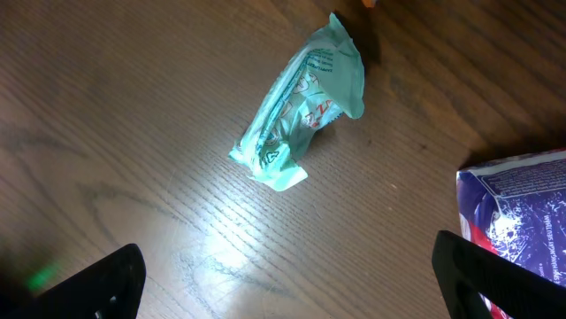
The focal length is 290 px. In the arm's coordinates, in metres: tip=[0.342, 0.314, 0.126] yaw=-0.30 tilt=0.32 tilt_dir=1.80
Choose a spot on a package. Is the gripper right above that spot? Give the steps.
Package: at (511, 190)
Where the gripper would land: (309, 177)
Error right in the image: about 0.117 m
Error up in the image: about 0.008 m, ignoring height (the point only appears below the landing spot because of the viewpoint)
Image right, in the arm's axes = (cos(yaw), sin(yaw)) = (cos(-0.30), sin(-0.30)) = (0.955, -0.296)
Image up, in the arm's axes = (-sin(yaw), cos(yaw)) = (0.296, 0.955)
Move = error right * image right + error up * image up = 0.117 * (0.955, -0.296) + 0.008 * (0.296, 0.955) = (0.114, -0.027) m
Goal = tip + move = (0.342, 0.314) + (0.114, -0.027) = (0.456, 0.287) m
Length of the move = sqrt(0.114^2 + (-0.027)^2) = 0.117 m
Lined up (within 0.02 m)? 0.117 >= 0.02, so no
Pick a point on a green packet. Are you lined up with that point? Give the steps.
Green packet: at (294, 115)
Where the gripper would land: (309, 177)
Error right in the image: about -0.008 m
Error up in the image: about 0.048 m
Image right, in the arm's axes = (cos(yaw), sin(yaw)) = (cos(-0.30), sin(-0.30)) = (0.955, -0.296)
Image up, in the arm's axes = (-sin(yaw), cos(yaw)) = (0.296, 0.955)
Move = error right * image right + error up * image up = -0.008 * (0.955, -0.296) + 0.048 * (0.296, 0.955) = (0.007, 0.048) m
Goal = tip + move = (0.342, 0.314) + (0.007, 0.048) = (0.349, 0.362) m
Length of the move = sqrt(0.007^2 + 0.048^2) = 0.049 m
Lined up (within 0.02 m)? 0.049 >= 0.02, so no
